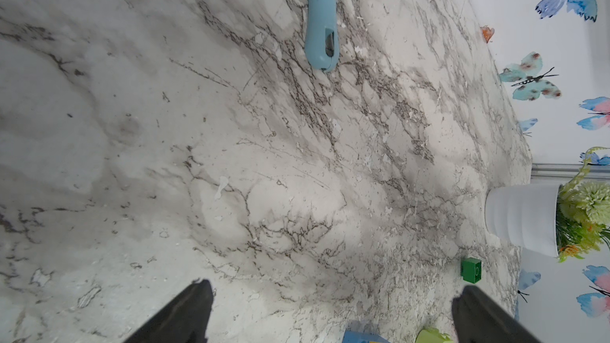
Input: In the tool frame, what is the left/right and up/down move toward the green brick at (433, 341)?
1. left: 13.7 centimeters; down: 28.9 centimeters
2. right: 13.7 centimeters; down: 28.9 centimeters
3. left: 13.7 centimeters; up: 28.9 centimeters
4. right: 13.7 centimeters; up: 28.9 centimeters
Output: 2
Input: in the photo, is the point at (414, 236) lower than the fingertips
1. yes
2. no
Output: 2
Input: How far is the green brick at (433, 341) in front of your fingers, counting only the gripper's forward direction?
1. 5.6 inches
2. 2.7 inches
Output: 1
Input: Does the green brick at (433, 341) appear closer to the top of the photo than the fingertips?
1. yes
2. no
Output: 2
